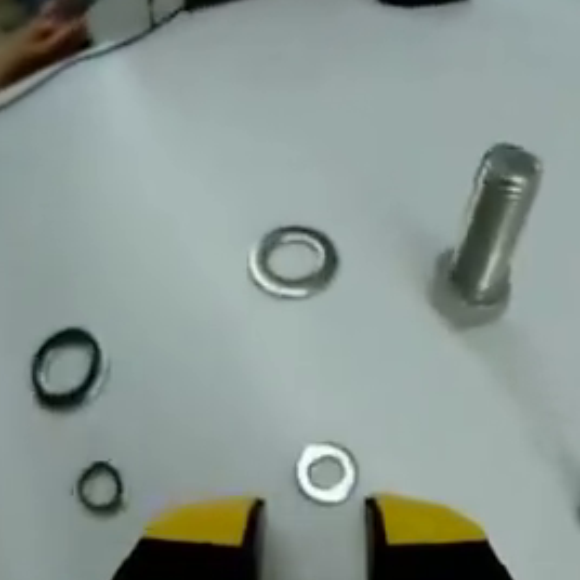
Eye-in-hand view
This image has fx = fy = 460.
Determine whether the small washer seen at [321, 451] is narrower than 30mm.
Yes
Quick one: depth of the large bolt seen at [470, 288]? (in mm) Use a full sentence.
In this image, the depth of the large bolt seen at [470, 288] is roughly 156mm.
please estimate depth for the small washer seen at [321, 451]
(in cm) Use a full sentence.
The small washer seen at [321, 451] is at a depth of 14.0cm.
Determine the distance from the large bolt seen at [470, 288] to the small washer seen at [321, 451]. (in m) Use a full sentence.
The small washer seen at [321, 451] lies at a distance from the large bolt seen at [470, 288] of about 0.077m.
